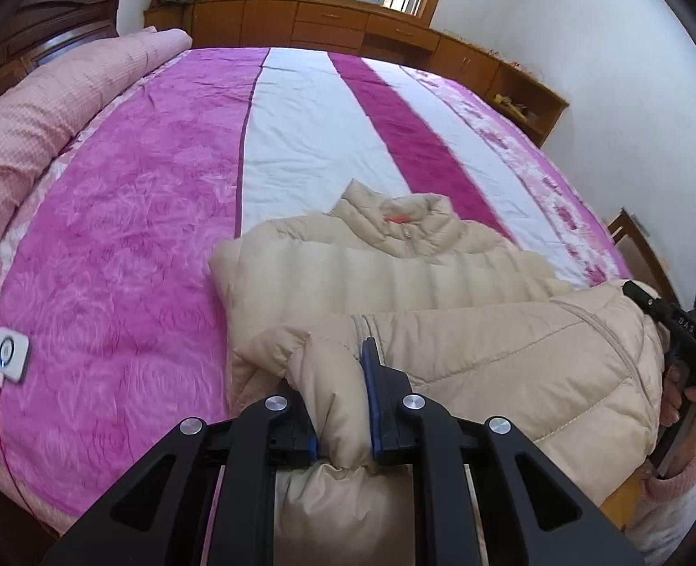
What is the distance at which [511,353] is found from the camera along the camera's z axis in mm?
161

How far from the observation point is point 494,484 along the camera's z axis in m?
0.05

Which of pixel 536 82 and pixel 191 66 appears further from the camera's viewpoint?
pixel 536 82

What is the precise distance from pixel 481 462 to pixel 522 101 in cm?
261.5

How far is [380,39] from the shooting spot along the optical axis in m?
1.54

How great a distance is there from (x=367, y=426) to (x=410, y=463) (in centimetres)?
1.8

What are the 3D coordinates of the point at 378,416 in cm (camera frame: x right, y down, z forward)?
(0.9, 4.0, 7.8)

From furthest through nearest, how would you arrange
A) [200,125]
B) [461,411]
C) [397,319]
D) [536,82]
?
[536,82] > [200,125] > [397,319] > [461,411]

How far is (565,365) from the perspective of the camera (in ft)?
0.51

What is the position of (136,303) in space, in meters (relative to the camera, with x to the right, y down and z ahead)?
(-0.231, 0.023, 0.244)

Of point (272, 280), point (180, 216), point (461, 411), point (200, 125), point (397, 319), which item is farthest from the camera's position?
point (200, 125)

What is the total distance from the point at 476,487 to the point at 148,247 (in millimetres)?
380

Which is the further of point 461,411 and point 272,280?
point 272,280

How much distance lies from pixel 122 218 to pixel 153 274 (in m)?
0.12

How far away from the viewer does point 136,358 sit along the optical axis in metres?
0.21

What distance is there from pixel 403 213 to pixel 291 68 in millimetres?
825

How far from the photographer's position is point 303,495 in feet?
0.22

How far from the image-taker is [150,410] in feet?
0.62

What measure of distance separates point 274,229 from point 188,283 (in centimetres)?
11.3

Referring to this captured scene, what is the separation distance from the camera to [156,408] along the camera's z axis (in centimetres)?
19.2

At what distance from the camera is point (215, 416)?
8.02 inches

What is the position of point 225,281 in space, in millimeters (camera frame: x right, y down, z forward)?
(-108, -1, 233)

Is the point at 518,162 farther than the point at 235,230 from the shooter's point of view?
Yes
